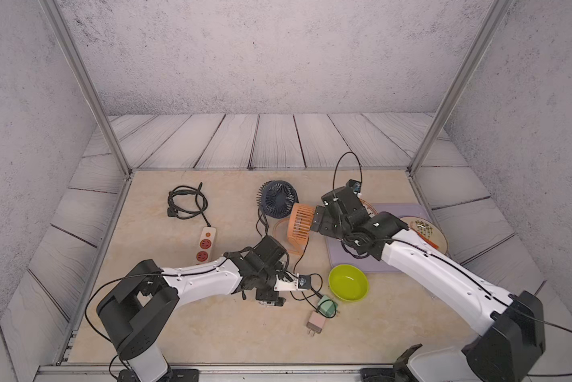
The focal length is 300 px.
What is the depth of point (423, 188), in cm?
122.7
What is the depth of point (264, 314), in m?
0.867
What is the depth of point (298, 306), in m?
0.883
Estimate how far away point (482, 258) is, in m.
0.911
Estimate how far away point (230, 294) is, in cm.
62.5
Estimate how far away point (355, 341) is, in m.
0.819
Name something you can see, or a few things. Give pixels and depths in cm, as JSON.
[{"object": "dark blue desk fan", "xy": [276, 199], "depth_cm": 101.9}]
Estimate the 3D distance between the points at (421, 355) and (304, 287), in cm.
26.8
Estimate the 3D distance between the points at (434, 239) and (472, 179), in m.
0.221
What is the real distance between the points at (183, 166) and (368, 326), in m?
0.886
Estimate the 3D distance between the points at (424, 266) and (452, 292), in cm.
5.0
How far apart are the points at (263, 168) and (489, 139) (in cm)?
75.2
